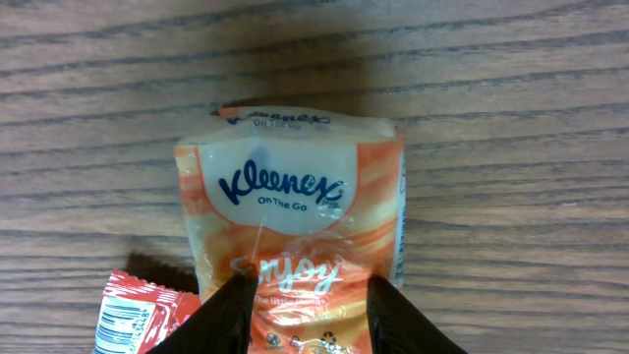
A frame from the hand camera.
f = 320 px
depth to the spot at x=371, y=239 - 8.1 cm.
the spot at x=475, y=97 z distance from camera - 9.0 cm.
the spot at x=246, y=56 depth estimate - 8.6 cm.
the spot at x=319, y=215/the spot at x=428, y=300 farther from lens - The spot at x=428, y=300.
viewer distance to the spot at x=367, y=284 - 8.7 cm.
depth at the spot at x=324, y=92 - 9.0 cm.
